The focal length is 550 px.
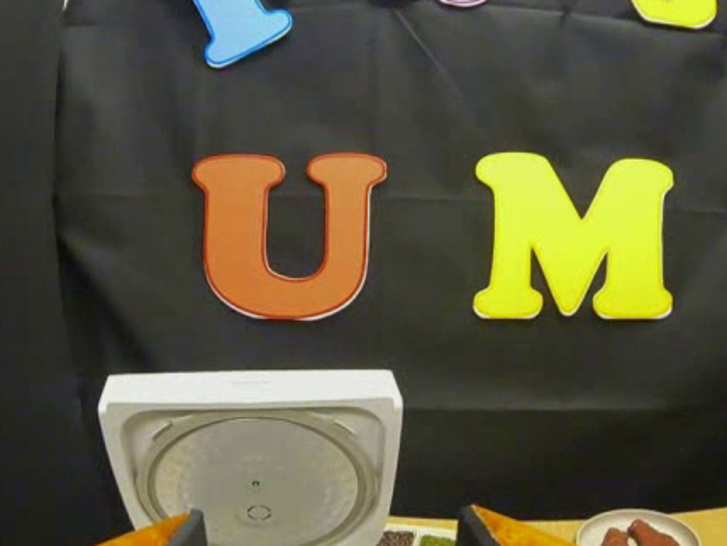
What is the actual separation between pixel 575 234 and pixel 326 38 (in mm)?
544

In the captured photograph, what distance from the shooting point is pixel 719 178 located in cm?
74.7

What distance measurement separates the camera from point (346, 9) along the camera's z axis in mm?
812

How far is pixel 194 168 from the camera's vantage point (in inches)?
33.56

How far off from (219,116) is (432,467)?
0.748 meters

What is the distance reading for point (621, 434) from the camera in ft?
2.609

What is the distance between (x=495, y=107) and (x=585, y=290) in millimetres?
359

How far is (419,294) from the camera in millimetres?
836

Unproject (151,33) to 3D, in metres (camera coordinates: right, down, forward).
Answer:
(-0.381, -0.497, 0.837)

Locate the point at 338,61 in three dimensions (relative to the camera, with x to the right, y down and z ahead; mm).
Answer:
(-40, -393, 824)

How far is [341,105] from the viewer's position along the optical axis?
0.831m

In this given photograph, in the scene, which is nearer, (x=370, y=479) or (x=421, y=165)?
(x=370, y=479)

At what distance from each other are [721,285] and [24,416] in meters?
1.184

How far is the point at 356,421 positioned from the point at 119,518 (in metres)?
0.814

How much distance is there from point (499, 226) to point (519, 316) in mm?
163

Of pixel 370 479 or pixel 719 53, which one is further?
pixel 719 53

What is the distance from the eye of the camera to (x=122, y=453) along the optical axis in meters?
0.356

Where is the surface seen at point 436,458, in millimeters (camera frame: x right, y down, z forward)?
(120, 342, 826)

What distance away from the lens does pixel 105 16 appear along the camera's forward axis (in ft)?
2.692

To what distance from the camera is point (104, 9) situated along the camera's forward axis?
32.23 inches

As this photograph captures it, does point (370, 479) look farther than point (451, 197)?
No
